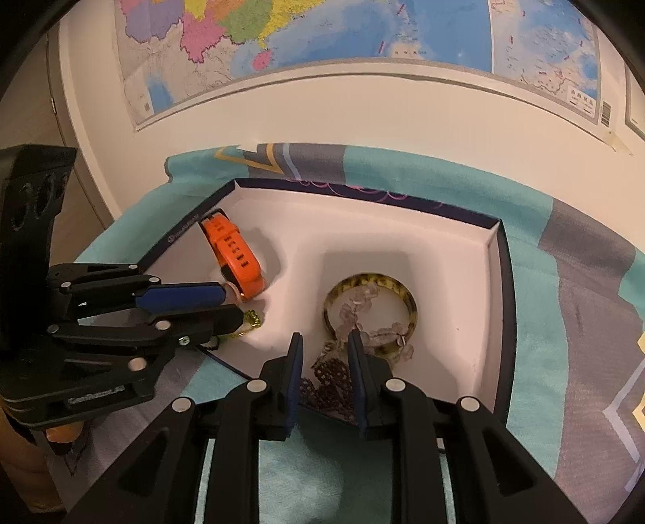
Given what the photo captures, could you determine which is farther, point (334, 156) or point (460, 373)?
point (334, 156)

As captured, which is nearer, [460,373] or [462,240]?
[460,373]

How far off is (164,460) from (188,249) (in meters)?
0.23

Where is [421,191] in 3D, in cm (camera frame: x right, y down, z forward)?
(11.0, -9.8, 25.2)

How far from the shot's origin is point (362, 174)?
275 mm

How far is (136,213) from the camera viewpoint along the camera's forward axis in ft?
1.13

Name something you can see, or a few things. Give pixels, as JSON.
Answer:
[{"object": "dark beaded bracelet", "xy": [329, 377]}, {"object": "yellow bangle", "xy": [371, 310]}]

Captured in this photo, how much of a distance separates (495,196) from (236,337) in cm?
28.1

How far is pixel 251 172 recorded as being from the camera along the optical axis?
0.36m

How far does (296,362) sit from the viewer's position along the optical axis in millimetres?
98

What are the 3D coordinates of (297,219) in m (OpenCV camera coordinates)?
(-0.027, -0.060, 0.245)

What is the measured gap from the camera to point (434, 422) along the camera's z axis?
65 mm

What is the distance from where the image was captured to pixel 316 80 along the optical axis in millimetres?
229

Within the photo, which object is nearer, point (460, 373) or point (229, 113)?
point (460, 373)

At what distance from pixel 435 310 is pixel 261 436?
0.14 meters

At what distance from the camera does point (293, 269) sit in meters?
0.20

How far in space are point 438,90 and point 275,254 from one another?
239 millimetres

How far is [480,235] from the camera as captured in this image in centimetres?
18.9
